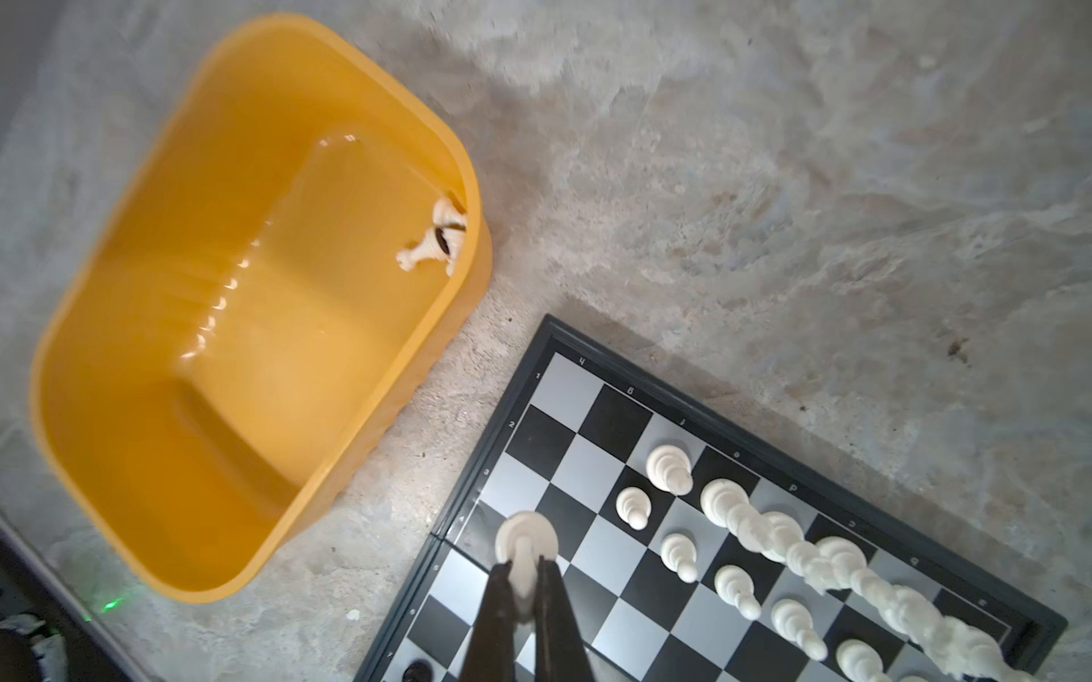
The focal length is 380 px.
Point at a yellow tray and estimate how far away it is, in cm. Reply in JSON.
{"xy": [148, 414], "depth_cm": 23.6}
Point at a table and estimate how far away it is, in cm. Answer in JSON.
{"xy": [590, 71], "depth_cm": 21.3}
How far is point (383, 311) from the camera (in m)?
0.231
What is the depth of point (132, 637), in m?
0.268
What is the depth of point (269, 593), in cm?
24.7
